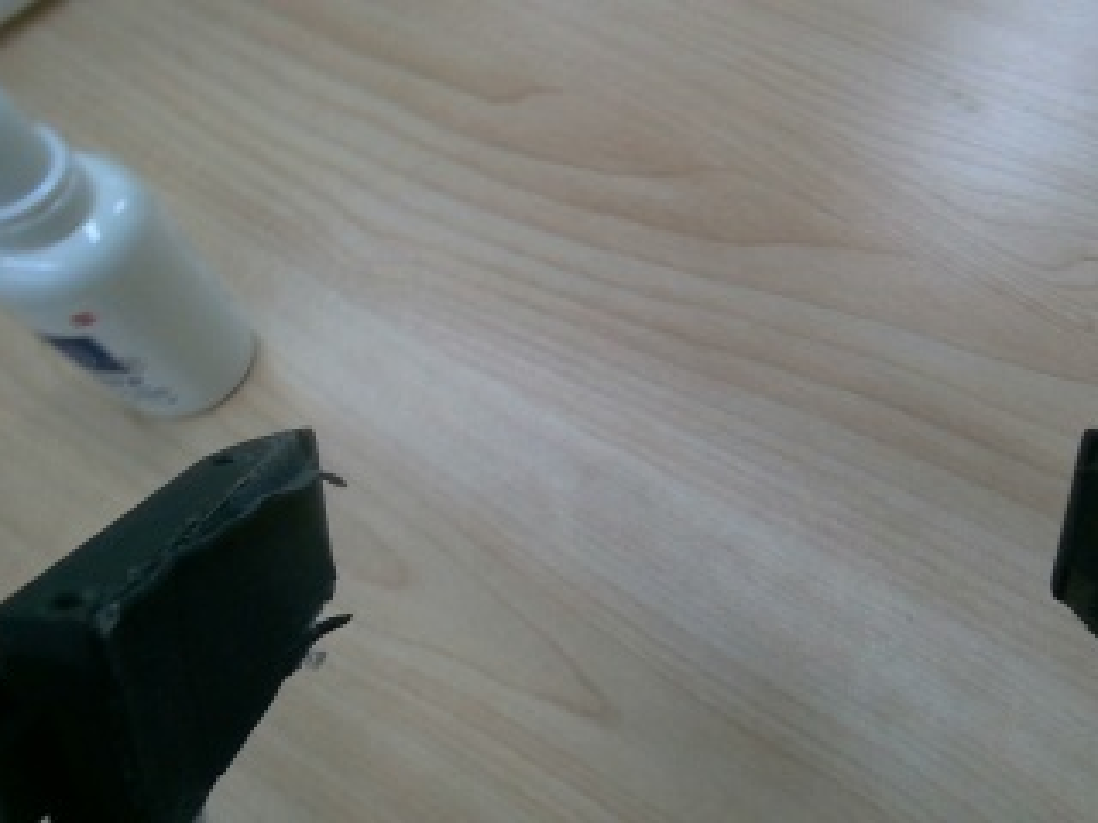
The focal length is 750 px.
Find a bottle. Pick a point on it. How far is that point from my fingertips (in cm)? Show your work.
Where the fingertips would meet: at (689, 454), depth ≈ 11.2 cm
Bottle: at (73, 252), depth ≈ 11.9 cm
Forward = object depth − fingertip depth = 11.9 − 11.2 = 0.7 cm
Right of the fingertips ≈ -9.8 cm
Down from the fingertips ≈ -3.2 cm
Distance = √(forward² + right² + down²) = √(0.7² + (-9.8)² + (-3.2)²) = 10.3 cm
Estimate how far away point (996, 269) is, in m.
0.191
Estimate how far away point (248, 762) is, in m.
0.135
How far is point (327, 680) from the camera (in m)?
0.141
